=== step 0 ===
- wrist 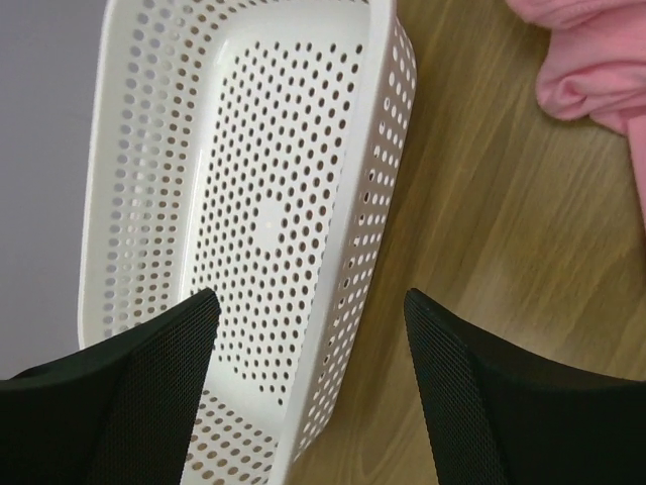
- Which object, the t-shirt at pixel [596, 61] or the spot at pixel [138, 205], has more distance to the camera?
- The spot at pixel [138, 205]
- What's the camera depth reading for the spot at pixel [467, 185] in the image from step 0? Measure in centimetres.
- Around 22.3 cm
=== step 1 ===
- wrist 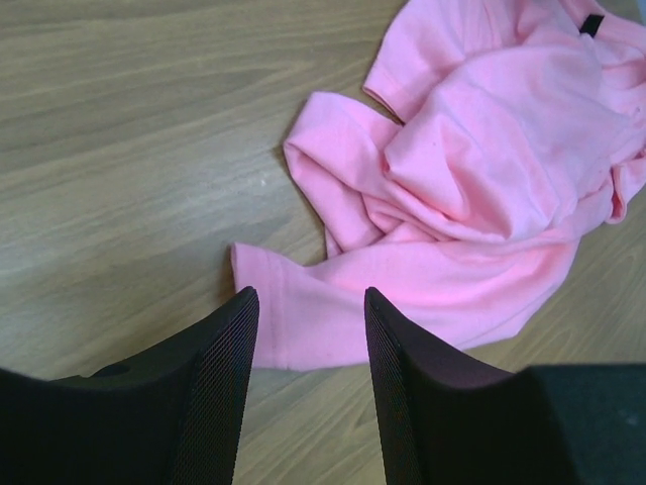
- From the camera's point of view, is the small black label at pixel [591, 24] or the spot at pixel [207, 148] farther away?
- The small black label at pixel [591, 24]
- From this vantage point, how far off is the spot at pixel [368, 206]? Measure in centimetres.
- Around 23.9 cm
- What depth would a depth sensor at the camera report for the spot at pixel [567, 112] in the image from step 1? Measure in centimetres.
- Around 34.4 cm
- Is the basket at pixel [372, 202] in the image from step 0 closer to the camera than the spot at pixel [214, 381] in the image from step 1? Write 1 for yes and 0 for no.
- 0
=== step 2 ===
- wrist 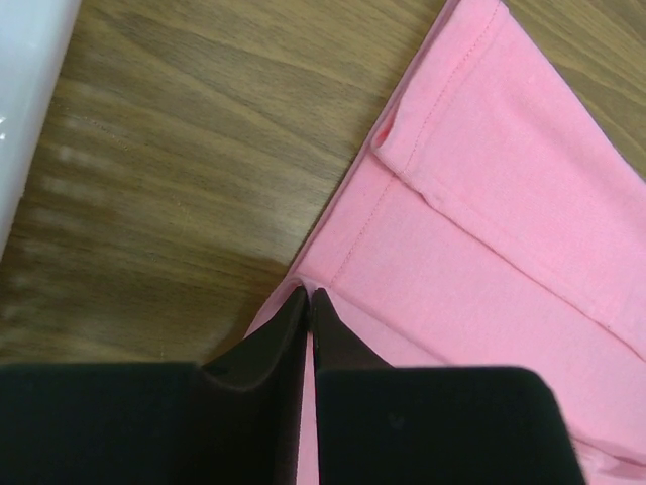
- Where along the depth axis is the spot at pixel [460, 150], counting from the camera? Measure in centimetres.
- Around 18.1 cm
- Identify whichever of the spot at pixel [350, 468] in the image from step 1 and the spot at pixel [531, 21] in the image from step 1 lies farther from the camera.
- The spot at pixel [531, 21] in the image from step 1
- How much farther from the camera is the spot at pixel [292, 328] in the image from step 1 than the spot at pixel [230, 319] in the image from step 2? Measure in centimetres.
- 4.2 cm
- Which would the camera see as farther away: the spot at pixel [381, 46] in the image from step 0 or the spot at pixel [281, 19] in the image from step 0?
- The spot at pixel [281, 19] in the image from step 0
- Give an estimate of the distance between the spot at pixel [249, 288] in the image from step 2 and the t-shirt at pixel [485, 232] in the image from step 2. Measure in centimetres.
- Around 11.8 cm
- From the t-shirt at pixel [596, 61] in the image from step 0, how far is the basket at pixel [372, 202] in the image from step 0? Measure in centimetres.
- Around 11.4 cm
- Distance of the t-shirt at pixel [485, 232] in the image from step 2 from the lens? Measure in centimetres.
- Around 19.6 cm
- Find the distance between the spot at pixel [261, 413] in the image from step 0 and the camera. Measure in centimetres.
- Around 32.1 cm
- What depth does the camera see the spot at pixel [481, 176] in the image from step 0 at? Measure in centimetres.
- Around 21.8 cm
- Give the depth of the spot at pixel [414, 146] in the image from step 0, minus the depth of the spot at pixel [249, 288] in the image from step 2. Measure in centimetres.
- 7.7 cm
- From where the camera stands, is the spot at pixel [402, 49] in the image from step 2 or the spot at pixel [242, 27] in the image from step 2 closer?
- The spot at pixel [242, 27] in the image from step 2
